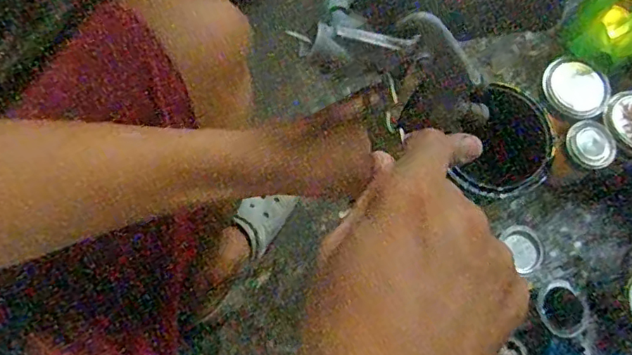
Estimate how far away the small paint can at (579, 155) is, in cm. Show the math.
Opposite edges: (554, 151), (617, 151)
True span ≈ 9.8 cm
Span in the image = 617 − 554 = 63 px
Focal length ≈ 530 px
Depth = focal length × true span / span in the image = 530 × 9.8 / 63 = 82.4 cm
